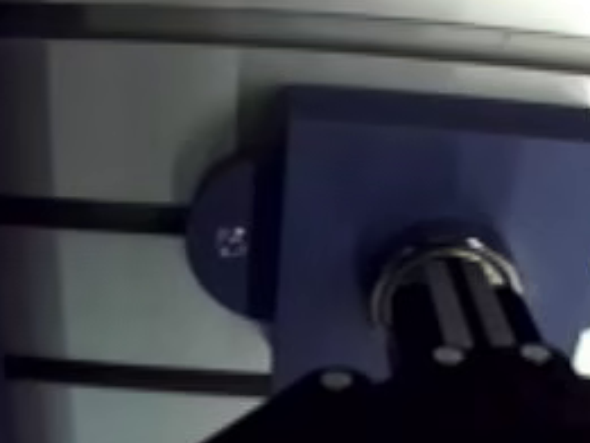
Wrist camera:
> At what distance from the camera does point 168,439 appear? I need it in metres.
0.249 metres
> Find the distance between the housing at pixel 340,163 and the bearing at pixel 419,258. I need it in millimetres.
26 millimetres
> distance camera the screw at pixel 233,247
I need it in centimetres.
20.8 centimetres
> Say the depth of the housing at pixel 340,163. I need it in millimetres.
183 millimetres
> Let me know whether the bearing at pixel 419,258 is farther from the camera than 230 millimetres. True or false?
false
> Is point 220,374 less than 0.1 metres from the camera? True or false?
false
